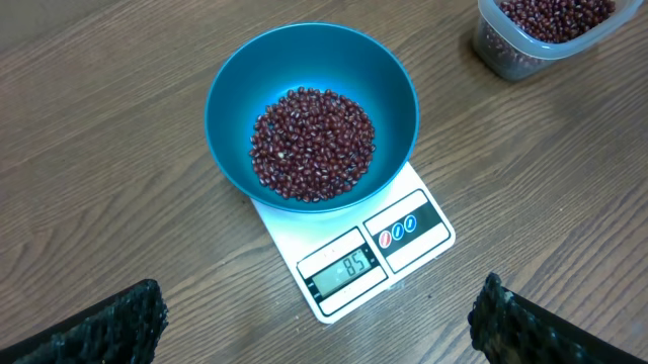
gripper-frame up/down to the bowl at pixel (320, 56): up by 4.3 centimeters
jaw tips to the display at pixel (331, 278) forward along the approach axis: 16.1 centimeters
left or right from the fingertips to the scale at pixel (351, 249): right
